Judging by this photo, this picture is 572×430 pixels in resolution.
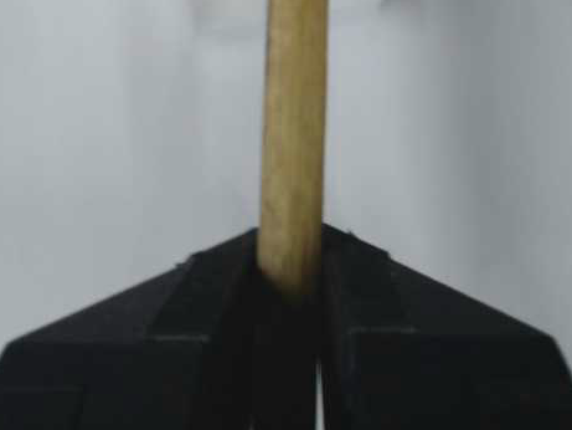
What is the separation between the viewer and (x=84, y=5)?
0.799ft

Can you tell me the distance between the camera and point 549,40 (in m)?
0.244

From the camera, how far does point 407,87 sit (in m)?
0.243

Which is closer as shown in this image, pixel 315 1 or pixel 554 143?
pixel 315 1

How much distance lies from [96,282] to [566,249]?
135 millimetres

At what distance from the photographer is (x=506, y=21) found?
0.246 m

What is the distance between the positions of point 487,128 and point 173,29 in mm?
99

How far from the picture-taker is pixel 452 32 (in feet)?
0.809

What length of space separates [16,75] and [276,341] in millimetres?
154

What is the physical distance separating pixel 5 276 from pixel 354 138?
0.107 m

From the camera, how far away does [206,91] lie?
9.52 inches

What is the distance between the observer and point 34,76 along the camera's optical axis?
0.240 m

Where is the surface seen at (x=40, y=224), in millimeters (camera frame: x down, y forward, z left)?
(3, 232, 70)

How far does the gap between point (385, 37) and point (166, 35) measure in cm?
6.7

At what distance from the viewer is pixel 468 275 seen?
22.9 centimetres

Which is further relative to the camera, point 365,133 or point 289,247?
point 365,133

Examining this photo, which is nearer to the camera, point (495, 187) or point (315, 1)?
point (315, 1)

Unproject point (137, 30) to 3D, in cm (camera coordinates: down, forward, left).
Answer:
(-5.6, 24.5, 4.5)

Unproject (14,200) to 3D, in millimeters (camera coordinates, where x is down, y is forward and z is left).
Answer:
(-4, 233, 78)

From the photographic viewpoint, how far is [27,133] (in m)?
0.237

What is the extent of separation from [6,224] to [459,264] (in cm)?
13.0
